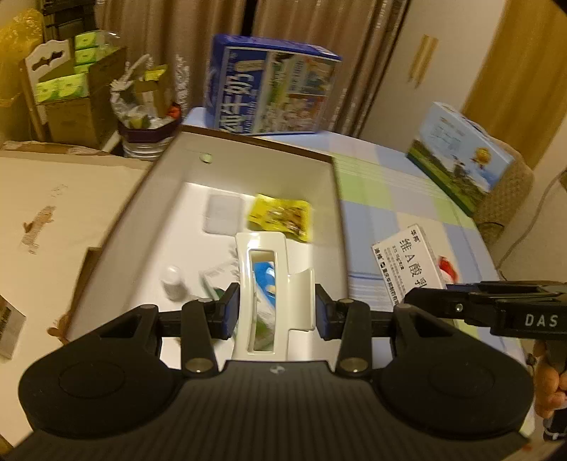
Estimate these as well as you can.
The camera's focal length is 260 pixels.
Query: Estimate the camera's range to the blue milk carton box at x=273, y=89. I need it in cm. Answer in JSON.
Result: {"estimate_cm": 51.0}
Query: i need the depth for the landscape-printed box at x=460, y=156
I need it in cm. Answer in JSON.
Result: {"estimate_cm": 56.3}
Query: So how far is the blue milk carton box at x=273, y=89 from the yellow packet at x=280, y=216, in cm? Answer in JSON.
Result: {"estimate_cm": 28.9}
